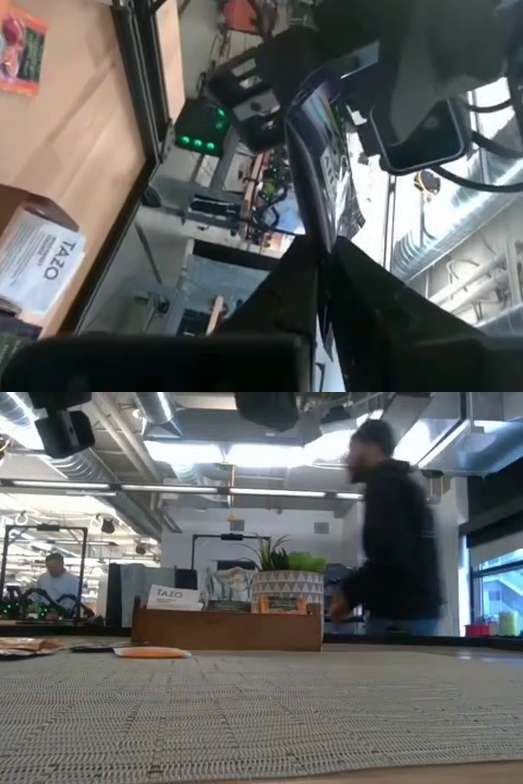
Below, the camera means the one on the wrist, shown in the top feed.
[INFO] nearest to cam (the white packet near (36, 260)|the surface at (486, 47)): The surface at (486, 47).
[INFO] distance from camera to the bench near (26, 144): 363 mm.
[INFO] the surface at (335, 273) to the surface at (486, 47) dist: 131 mm.
